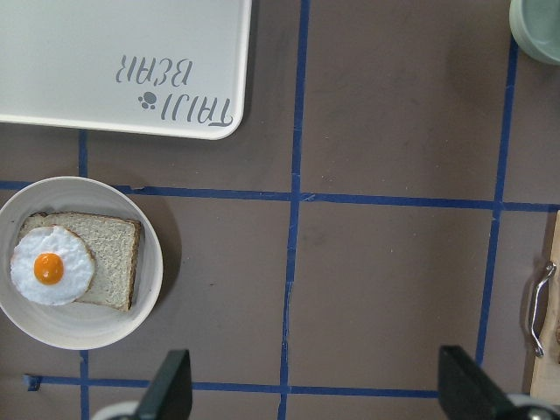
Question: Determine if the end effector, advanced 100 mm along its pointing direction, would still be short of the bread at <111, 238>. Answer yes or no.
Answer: Yes

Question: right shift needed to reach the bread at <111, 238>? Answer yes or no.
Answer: No

